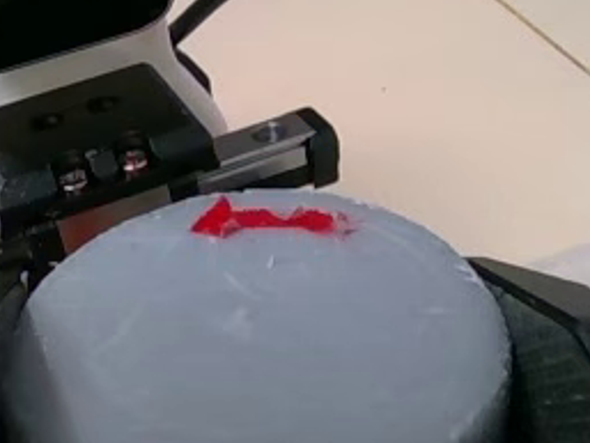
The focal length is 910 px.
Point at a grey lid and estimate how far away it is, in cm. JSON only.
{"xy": [255, 414], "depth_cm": 7.7}
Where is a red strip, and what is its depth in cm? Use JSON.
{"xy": [223, 219], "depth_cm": 9.7}
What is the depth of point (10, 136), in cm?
15.3
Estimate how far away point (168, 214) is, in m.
0.099
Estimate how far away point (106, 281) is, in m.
0.092
